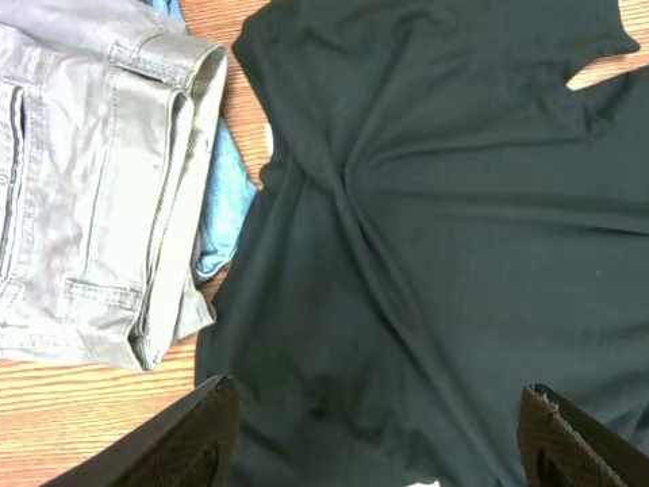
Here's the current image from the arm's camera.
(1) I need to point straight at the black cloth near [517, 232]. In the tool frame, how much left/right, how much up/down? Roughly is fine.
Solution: right: 0.11 m and down: 0.08 m
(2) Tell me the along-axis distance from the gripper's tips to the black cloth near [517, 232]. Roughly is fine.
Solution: 0.26 m
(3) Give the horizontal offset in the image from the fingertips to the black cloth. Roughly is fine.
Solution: right: 0.11 m
